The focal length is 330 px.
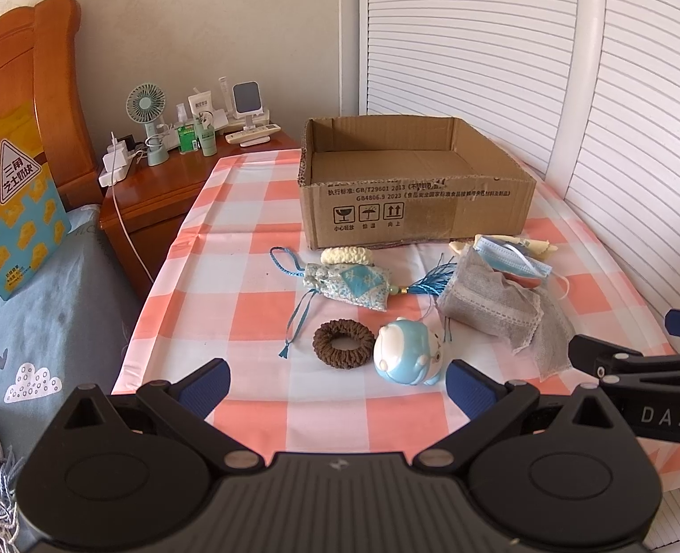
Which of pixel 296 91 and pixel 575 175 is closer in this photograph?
pixel 575 175

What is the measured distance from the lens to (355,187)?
297mm

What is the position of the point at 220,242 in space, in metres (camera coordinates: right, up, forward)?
(-0.137, 0.039, 0.363)

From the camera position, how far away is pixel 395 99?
87.3 cm

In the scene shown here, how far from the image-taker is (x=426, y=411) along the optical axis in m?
0.215

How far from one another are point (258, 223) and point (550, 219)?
39.2 cm

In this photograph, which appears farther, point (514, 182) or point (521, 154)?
point (521, 154)

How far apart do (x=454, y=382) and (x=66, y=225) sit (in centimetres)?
78.2

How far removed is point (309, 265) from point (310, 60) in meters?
0.923

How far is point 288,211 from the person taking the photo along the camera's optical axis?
407mm

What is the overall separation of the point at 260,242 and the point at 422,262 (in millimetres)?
177

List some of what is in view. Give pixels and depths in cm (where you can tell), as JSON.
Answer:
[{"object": "blue face mask", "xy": [507, 258], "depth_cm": 27.9}, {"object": "small fan", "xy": [147, 105], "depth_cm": 62.4}, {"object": "wooden nightstand", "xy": [165, 185], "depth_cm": 61.4}, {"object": "empty cardboard box", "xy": [414, 194], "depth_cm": 30.8}, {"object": "yellow bag", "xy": [18, 207]}, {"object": "brown scrunchie", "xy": [343, 344], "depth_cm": 25.8}]

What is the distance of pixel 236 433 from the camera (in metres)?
0.206

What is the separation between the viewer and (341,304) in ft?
0.971

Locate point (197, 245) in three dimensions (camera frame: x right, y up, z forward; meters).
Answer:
(-0.164, 0.037, 0.356)

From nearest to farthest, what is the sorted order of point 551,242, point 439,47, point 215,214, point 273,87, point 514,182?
1. point 514,182
2. point 551,242
3. point 215,214
4. point 439,47
5. point 273,87

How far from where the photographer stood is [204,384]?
108mm

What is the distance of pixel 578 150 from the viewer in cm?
41.0
